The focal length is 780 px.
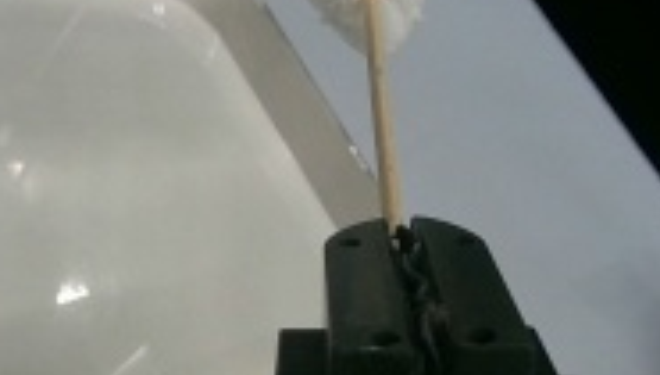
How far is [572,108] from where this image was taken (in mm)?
474

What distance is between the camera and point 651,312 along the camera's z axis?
0.376 m

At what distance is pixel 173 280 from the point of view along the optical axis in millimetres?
192

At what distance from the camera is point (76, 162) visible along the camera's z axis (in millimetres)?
195

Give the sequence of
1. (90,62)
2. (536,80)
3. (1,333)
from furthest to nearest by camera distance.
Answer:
(536,80), (90,62), (1,333)

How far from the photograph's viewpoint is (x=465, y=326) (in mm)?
84

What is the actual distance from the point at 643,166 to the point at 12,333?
17.22 inches

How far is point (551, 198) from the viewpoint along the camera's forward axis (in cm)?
37.6

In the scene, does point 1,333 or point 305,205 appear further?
point 305,205

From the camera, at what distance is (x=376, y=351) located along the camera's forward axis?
80mm

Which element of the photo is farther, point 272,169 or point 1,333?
point 272,169

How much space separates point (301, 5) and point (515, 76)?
6.46 inches

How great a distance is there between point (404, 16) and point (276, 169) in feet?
0.310

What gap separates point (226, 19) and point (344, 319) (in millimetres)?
196

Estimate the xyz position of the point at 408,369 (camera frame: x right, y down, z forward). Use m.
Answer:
(0.008, 0.019, 0.080)

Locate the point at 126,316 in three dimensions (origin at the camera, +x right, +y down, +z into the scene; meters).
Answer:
(-0.047, 0.030, 0.177)

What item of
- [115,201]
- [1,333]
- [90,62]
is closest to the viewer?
[1,333]

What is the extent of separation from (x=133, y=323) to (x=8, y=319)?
29mm

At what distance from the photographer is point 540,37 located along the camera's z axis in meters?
0.512

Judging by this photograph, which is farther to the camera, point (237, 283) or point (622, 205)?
point (622, 205)

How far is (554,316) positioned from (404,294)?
23.3 centimetres

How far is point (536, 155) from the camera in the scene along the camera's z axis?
1.302 feet

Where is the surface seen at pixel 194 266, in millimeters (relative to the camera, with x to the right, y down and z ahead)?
(-35, 21, 200)
